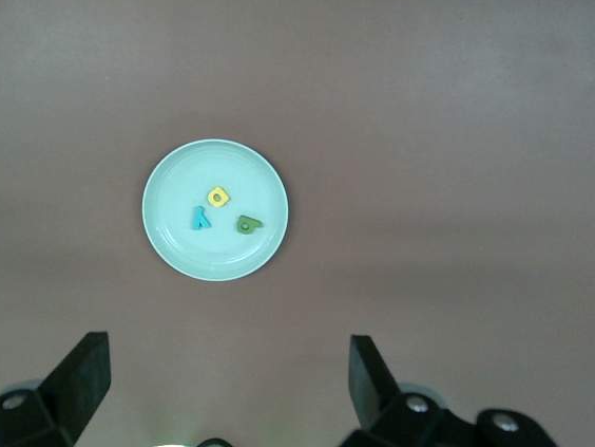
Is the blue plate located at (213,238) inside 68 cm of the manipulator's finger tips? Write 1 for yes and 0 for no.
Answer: 1
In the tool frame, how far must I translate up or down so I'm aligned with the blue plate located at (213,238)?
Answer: down 5.1 cm
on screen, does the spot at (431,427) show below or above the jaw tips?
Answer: below
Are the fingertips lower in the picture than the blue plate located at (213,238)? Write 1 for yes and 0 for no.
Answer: 1
